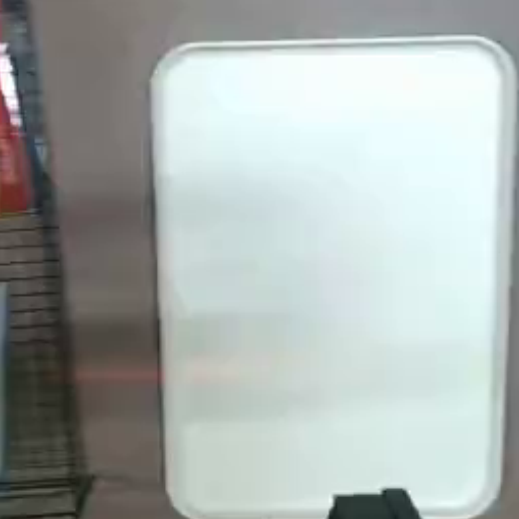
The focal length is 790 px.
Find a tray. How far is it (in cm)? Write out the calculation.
Pixel: (332, 274)
Endpoints: (156, 280), (509, 280)
Span in the image = 509 − 156 = 353 px
Actual span ≈ 27.5 cm
Distance from the camera = focal length × actual span / span in the image = 790 × 27.5 / 353 = 61.5 cm
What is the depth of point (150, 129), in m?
0.601
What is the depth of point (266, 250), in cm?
61.4
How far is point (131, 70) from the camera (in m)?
0.594
